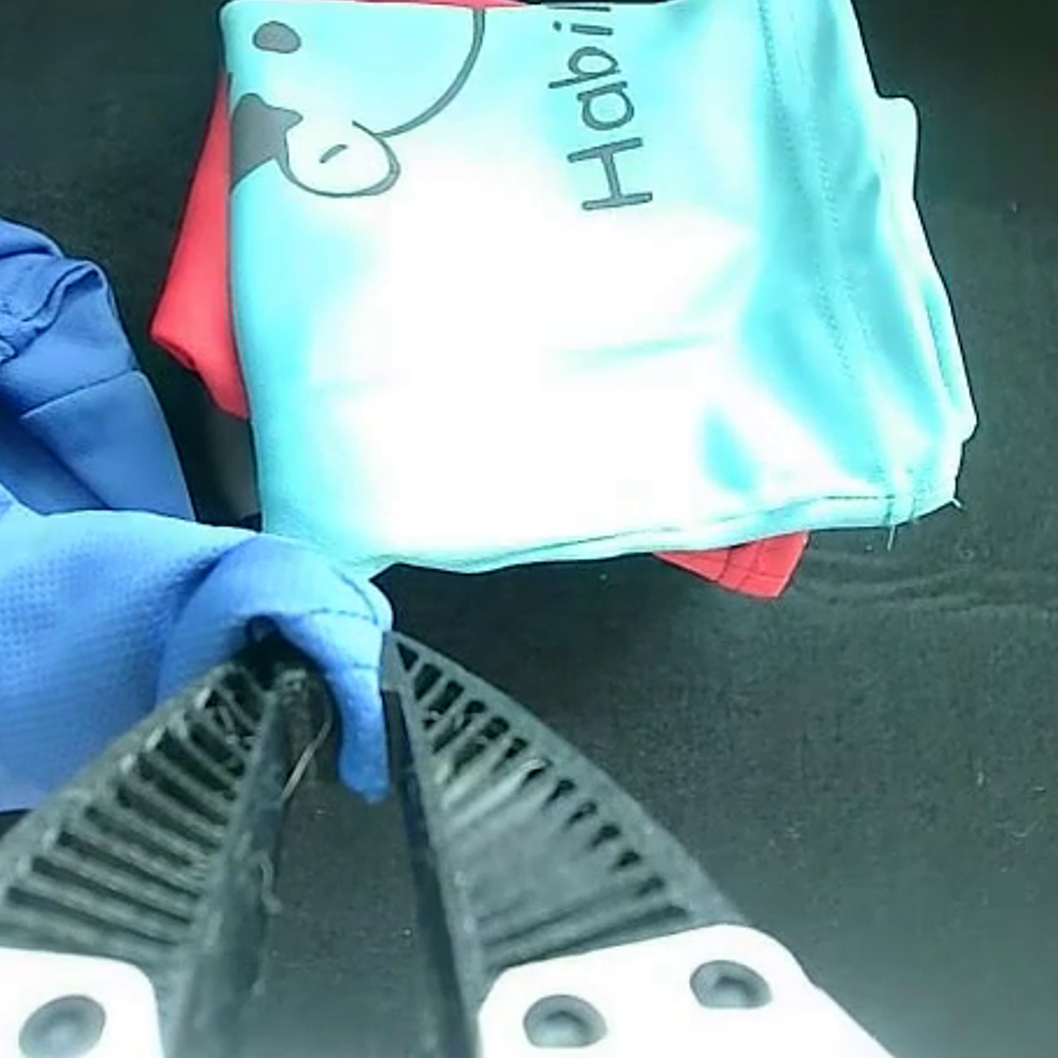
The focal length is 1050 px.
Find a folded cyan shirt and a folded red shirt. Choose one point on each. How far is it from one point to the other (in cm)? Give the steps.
Folded cyan shirt: pixel (576, 290), depth ≈ 25.2 cm
Folded red shirt: pixel (201, 290), depth ≈ 24.2 cm
Difference across the image ≈ 8.8 cm
Depth difference = 25.2 − 24.2 = 1.0 cm
Distance = √(difference across the image² + depth difference²) = √(8.8² + 1.0²) = 8.9 cm
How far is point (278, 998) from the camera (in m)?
0.269
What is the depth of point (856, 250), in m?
0.256
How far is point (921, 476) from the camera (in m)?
0.245
